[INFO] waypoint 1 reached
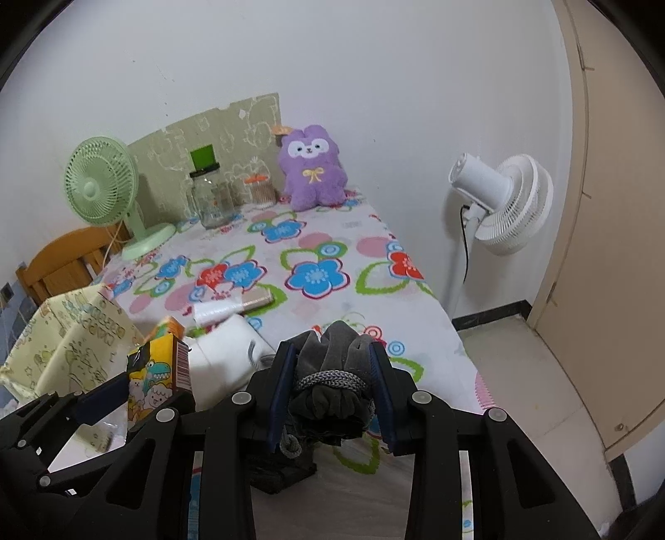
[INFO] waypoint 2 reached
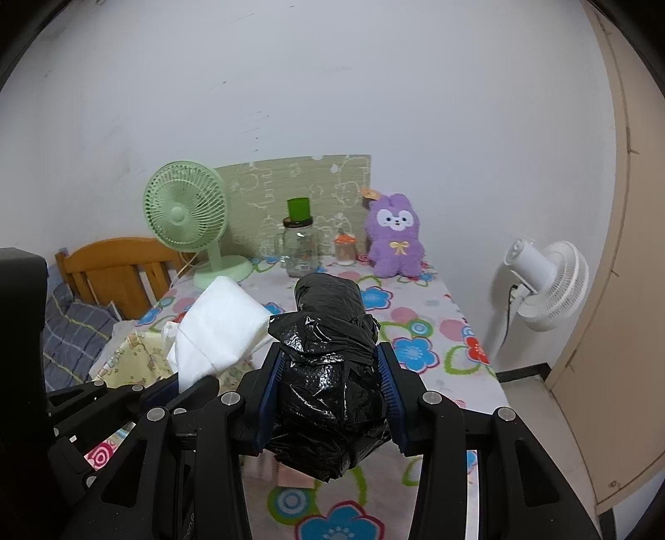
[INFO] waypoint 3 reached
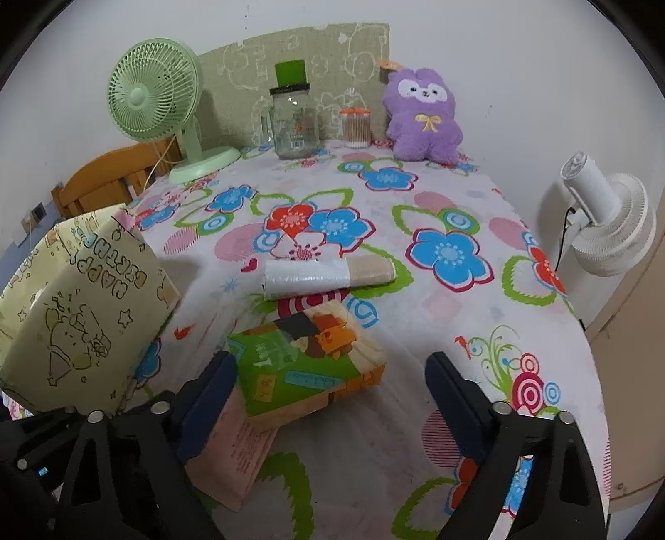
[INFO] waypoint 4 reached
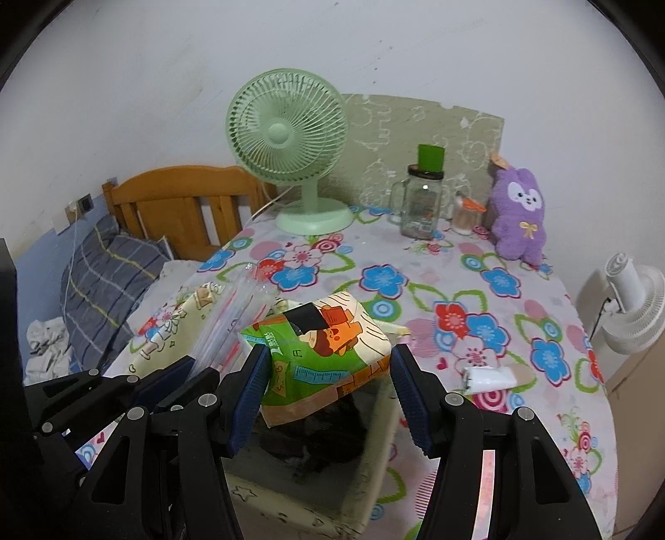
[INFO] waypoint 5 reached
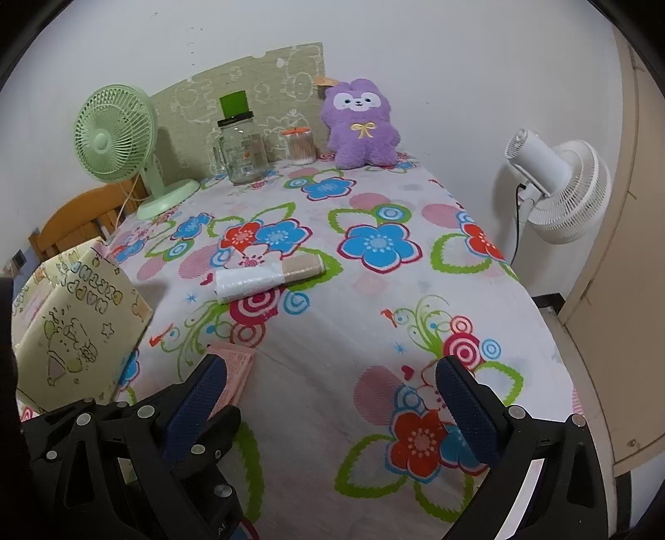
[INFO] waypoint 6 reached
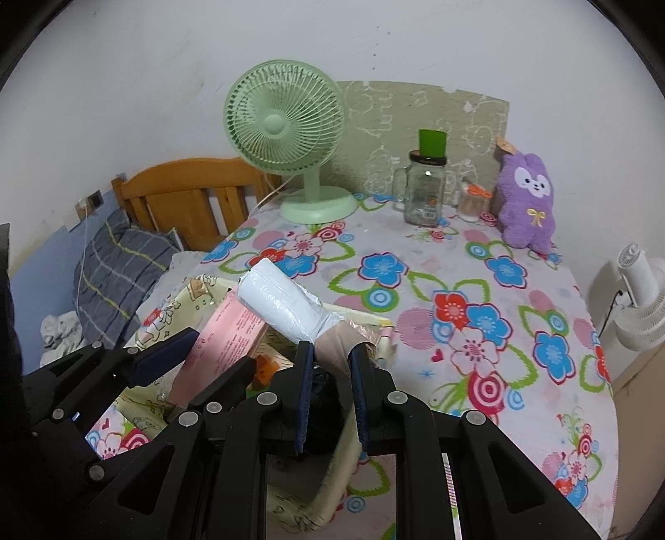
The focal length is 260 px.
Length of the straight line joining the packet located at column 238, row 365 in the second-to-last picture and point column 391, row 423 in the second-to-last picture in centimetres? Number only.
10.6
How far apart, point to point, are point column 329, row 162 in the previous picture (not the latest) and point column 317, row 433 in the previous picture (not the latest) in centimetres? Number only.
48.9
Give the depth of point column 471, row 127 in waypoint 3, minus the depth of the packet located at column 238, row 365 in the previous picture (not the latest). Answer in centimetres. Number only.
26.1
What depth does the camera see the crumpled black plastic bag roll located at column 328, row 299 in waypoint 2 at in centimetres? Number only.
11.9
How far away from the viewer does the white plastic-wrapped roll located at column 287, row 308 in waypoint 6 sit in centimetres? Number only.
13.5
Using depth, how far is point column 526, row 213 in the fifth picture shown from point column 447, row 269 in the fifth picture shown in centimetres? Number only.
47.1
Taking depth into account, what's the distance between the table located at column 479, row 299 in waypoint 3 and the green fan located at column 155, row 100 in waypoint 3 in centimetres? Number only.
52.3
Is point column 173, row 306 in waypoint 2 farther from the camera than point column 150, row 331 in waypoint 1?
Yes.
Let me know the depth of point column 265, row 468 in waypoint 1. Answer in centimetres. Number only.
12.0
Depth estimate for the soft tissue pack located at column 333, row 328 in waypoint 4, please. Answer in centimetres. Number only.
12.9
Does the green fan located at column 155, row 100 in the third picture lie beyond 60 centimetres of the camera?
No.
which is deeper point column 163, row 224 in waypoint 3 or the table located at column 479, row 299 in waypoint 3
point column 163, row 224 in waypoint 3
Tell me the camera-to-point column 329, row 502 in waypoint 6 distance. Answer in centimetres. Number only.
9.3
